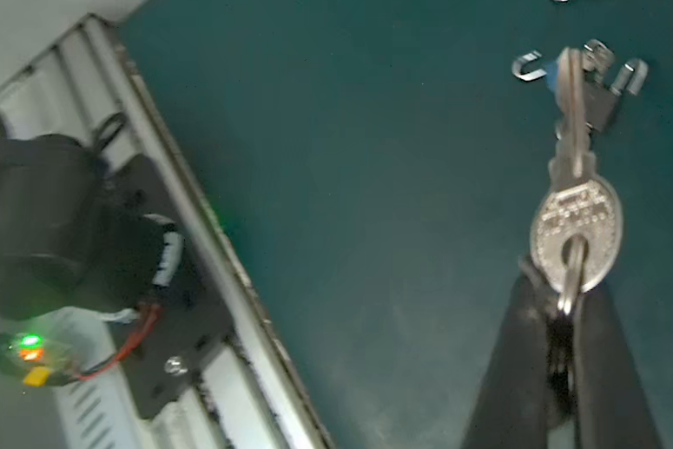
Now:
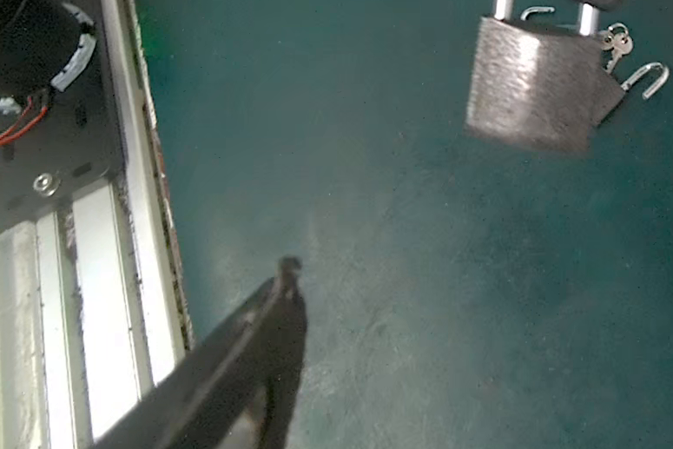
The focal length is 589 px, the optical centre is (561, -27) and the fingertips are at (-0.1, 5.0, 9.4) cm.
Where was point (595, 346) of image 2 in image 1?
[656, 313]
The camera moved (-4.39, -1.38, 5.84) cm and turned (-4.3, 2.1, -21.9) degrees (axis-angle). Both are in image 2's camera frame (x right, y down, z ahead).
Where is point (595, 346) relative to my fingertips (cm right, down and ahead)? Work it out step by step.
Match in image 1: (656, 313)
Lens distortion: small, but non-square pixels can throw off triangulation
Estimated depth ~ 30.9 cm
Right of the camera ~ 1.7 cm
Down from the camera ~ 18.4 cm
From the fingertips = (right, down, depth) - fingertips = (1.7, 18.4, 30.9) - (-0.1, 5.0, 9.4) = (1.8, 13.4, 21.5) cm
Would the fingertips close on that exact spot? no
